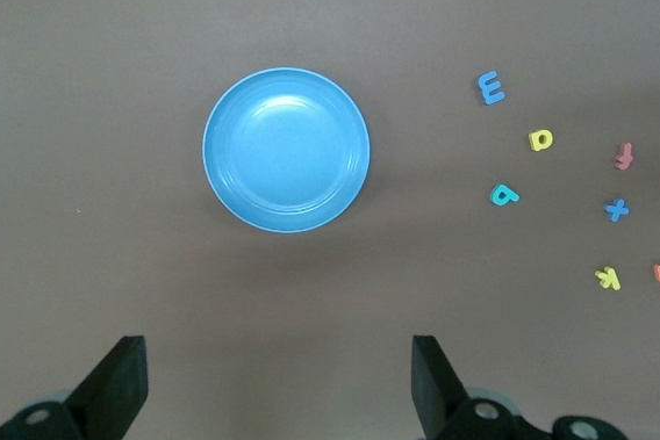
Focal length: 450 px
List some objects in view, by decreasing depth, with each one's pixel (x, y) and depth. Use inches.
blue plus sign: [618, 209], 22.6 in
yellow letter: [539, 139], 22.0 in
blue plate: [286, 149], 21.8 in
blue letter E: [492, 93], 21.5 in

